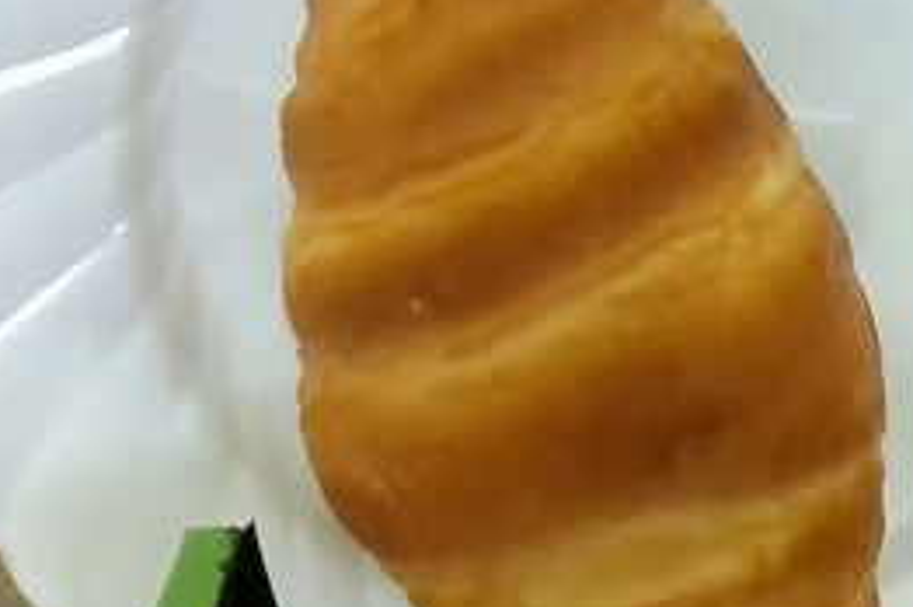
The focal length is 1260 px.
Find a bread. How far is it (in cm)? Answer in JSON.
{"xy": [576, 308], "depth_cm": 12.9}
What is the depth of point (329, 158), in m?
0.140
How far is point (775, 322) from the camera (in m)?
0.132
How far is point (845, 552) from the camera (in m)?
0.144
